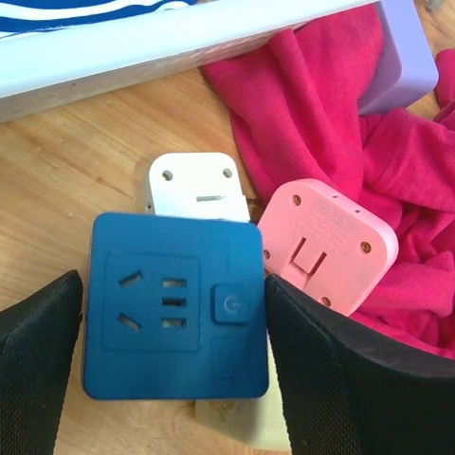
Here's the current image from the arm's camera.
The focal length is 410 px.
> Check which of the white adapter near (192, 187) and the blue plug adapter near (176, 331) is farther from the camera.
the white adapter
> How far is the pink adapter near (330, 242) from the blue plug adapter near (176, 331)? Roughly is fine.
109 millimeters
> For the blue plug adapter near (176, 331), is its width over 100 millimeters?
nope
